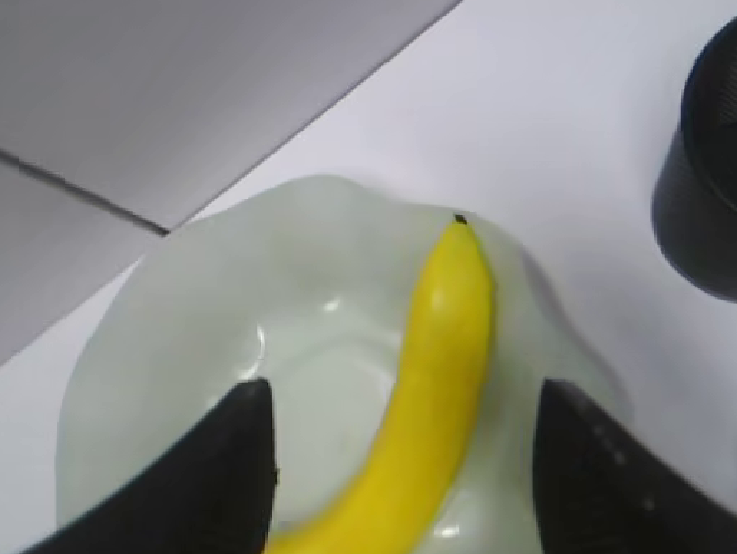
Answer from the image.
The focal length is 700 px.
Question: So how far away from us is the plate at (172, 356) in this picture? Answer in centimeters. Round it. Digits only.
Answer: 32

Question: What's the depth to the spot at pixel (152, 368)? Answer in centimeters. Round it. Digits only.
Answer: 31

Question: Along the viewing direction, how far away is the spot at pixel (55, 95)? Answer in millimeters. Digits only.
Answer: 253

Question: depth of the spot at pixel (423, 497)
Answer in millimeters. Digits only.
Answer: 266

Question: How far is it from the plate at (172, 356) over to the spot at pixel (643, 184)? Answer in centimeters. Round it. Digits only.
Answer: 22

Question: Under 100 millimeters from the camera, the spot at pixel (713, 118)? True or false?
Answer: False

